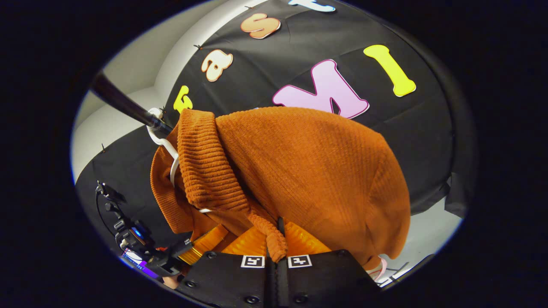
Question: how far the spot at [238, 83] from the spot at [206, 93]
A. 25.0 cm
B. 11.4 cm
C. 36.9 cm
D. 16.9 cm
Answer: A.

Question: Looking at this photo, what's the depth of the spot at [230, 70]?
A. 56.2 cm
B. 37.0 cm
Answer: A.

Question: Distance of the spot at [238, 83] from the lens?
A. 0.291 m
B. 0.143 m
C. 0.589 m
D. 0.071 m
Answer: C.

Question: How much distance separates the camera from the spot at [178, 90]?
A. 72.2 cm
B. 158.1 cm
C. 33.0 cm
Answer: A.

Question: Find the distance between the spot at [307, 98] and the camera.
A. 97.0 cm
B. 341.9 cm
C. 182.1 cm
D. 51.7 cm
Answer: D.

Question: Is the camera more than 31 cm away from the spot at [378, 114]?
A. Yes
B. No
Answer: A.

